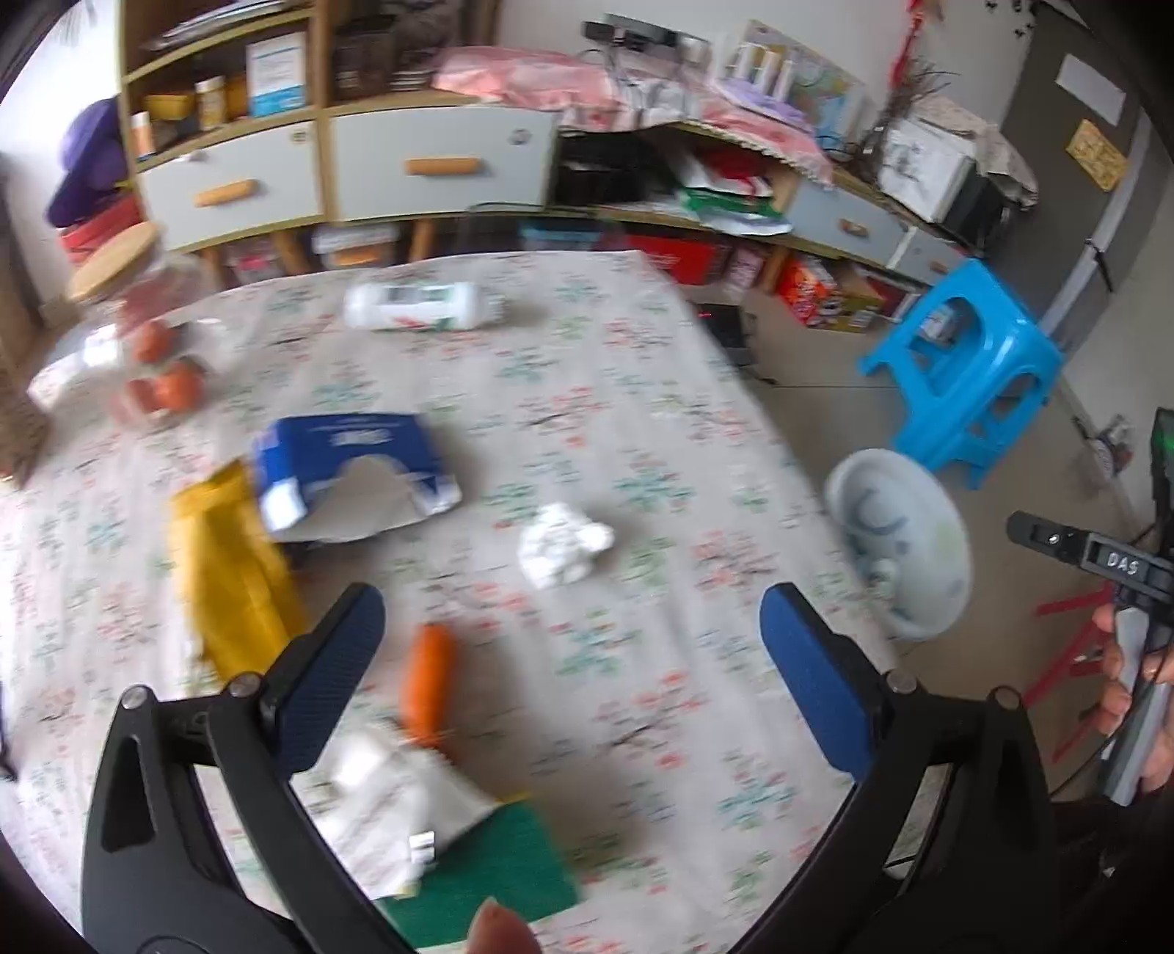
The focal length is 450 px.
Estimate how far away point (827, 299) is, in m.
0.97
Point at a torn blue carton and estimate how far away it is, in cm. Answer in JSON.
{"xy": [336, 478], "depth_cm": 20.8}
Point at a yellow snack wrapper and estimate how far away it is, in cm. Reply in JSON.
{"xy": [246, 610], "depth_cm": 16.5}
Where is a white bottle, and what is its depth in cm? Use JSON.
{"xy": [373, 306], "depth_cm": 29.4}
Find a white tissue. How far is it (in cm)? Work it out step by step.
Position in the image: (560, 541)
Edge pixels: (530, 582), (584, 515)
Size in pixels = sqrt((584 - 530)^2 + (582 - 515)^2) = 86 px
Physical size ≈ 4.6 cm
Distance = focal length * physical size / size in pixels = 450 * 4.6 / 86 = 24.1 cm
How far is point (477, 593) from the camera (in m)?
0.23
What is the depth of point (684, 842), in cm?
16.2
